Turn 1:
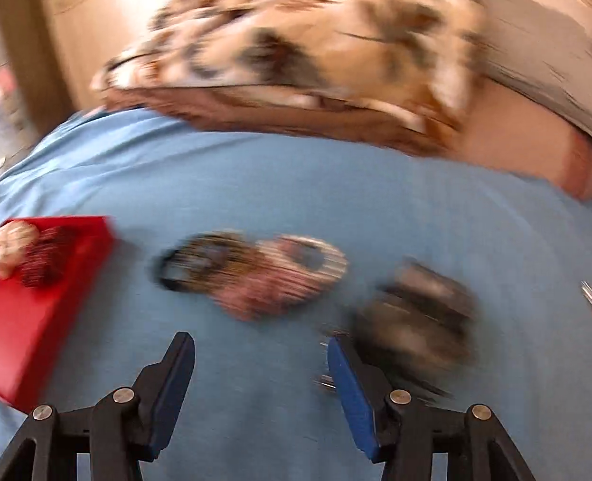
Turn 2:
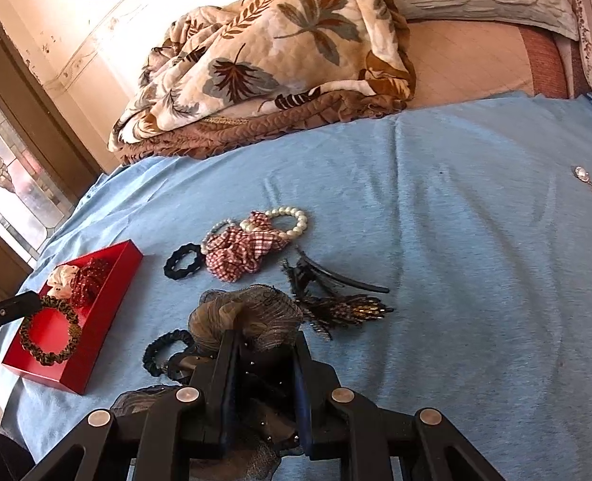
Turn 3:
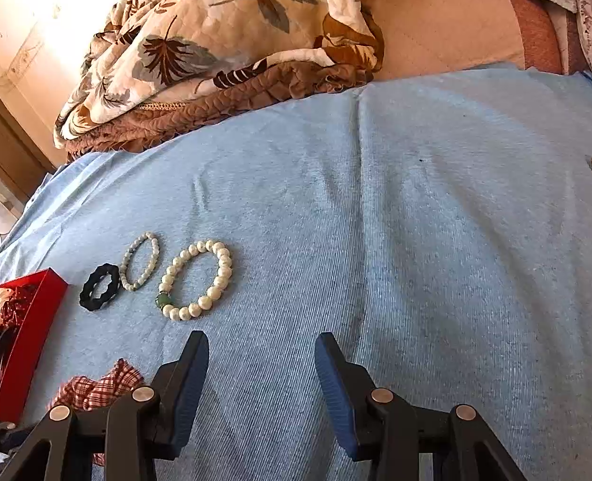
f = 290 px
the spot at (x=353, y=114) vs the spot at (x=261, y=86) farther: The spot at (x=261, y=86)
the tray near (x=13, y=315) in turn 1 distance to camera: 209 mm
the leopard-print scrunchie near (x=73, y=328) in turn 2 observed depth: 181 mm
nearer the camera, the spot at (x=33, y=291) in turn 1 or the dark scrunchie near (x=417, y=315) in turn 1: The dark scrunchie near (x=417, y=315) in turn 1
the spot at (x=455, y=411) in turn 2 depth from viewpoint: 135 mm
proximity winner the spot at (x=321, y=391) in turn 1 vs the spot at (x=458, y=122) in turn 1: The spot at (x=321, y=391) in turn 1
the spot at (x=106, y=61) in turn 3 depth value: 410 mm
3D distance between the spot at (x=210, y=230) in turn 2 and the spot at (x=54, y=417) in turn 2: 327 mm
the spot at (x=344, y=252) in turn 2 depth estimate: 266 mm
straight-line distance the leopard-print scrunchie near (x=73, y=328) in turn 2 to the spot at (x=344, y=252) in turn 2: 250 mm
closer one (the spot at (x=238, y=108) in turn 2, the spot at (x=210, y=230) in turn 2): The spot at (x=210, y=230) in turn 2
